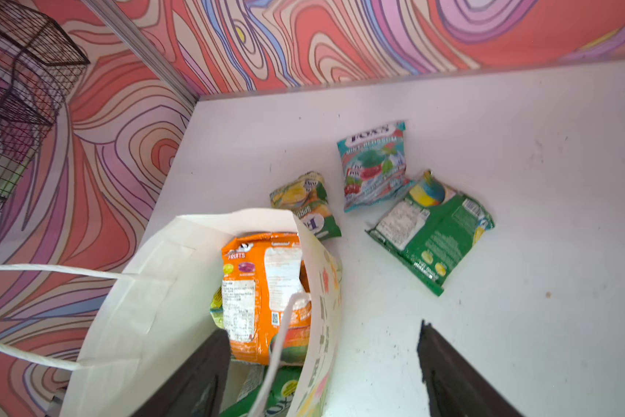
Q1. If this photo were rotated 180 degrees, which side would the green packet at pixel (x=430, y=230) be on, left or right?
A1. Left.

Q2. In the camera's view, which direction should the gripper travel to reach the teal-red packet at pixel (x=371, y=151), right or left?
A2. Right.

